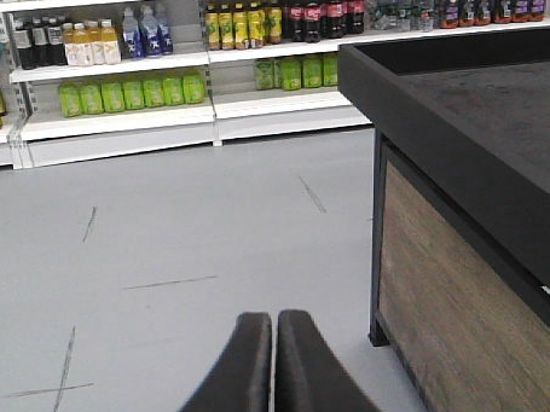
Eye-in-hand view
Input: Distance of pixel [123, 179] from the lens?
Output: ~2.640 meters.
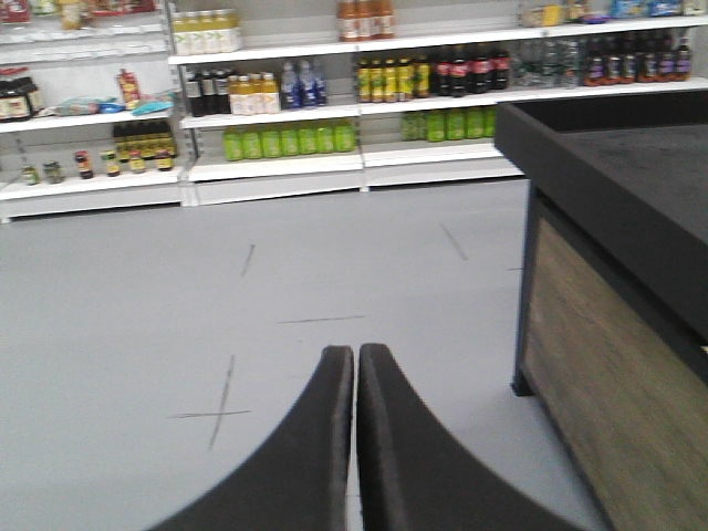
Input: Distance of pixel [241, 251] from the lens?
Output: ~2.357 meters.
